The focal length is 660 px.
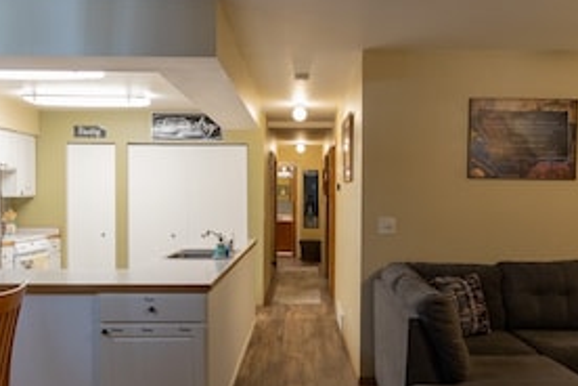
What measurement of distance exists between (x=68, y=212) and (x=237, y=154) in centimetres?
210

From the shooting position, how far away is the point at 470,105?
185 inches

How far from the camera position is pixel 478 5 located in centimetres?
359

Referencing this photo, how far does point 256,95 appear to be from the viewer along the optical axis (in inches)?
248

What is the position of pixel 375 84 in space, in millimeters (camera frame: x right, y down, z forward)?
(617, -755, 4709)

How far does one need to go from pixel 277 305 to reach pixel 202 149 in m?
2.06

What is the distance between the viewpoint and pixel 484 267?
4386 mm

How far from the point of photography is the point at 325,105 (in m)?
7.34

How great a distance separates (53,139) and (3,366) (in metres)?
6.05

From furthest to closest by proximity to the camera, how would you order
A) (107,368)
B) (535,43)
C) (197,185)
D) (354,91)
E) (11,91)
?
(197,185)
(11,91)
(354,91)
(535,43)
(107,368)

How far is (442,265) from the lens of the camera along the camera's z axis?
174 inches

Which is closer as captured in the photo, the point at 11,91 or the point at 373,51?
the point at 373,51

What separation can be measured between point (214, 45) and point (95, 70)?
755 millimetres

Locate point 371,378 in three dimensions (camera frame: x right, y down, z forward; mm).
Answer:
(589, 1319, 4632)

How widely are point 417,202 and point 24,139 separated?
15.8 ft

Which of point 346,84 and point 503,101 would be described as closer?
point 503,101

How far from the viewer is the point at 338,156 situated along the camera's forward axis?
6974mm

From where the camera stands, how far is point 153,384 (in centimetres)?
343

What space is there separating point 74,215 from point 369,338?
4.45m

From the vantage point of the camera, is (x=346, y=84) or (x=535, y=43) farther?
(x=346, y=84)

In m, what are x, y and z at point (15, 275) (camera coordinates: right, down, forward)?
(-1.51, 0.46, 3.69)

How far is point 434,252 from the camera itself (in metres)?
4.70

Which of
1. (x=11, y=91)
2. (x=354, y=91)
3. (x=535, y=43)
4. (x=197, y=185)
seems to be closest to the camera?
(x=535, y=43)
